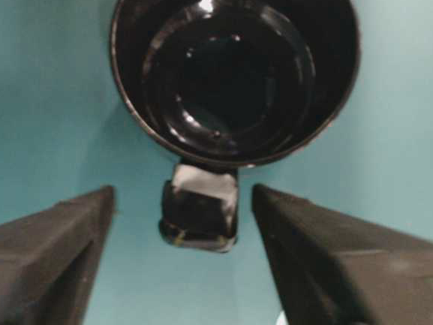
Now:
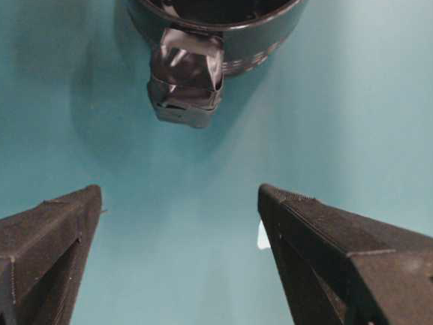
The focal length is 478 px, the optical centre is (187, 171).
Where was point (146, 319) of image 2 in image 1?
out of view
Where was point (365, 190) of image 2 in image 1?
hidden
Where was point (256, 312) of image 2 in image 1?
out of view
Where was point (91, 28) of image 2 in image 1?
[97, 119]
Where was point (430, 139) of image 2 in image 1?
out of view
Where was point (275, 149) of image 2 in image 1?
hidden
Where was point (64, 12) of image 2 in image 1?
[69, 101]
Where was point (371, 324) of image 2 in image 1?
on the gripper
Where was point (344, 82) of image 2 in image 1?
[361, 176]
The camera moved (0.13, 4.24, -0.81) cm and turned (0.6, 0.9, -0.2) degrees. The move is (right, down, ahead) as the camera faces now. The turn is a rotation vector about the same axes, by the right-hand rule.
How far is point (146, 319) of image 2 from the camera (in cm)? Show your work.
In image 1: out of view, so can't triangulate
Depth ≈ 19.9 cm
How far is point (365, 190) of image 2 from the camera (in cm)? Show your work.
In image 1: hidden, so can't triangulate
Depth ≈ 20.1 cm
